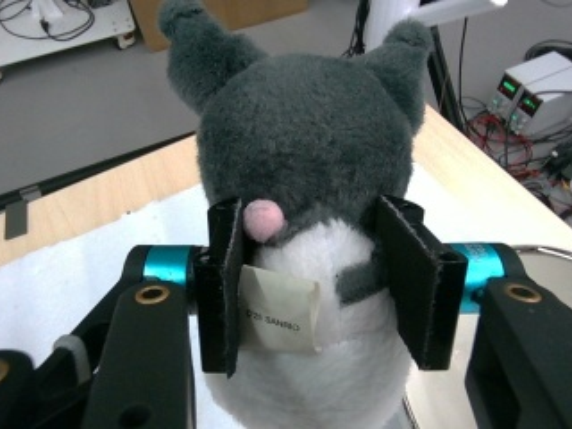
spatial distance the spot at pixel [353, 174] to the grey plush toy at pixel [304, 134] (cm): 1.5
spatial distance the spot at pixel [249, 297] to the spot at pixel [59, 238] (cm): 34.5
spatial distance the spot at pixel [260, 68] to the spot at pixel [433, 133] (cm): 34.3
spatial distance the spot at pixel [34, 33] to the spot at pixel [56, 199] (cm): 168.0
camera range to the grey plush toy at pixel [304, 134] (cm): 9.5
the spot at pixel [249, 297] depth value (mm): 85
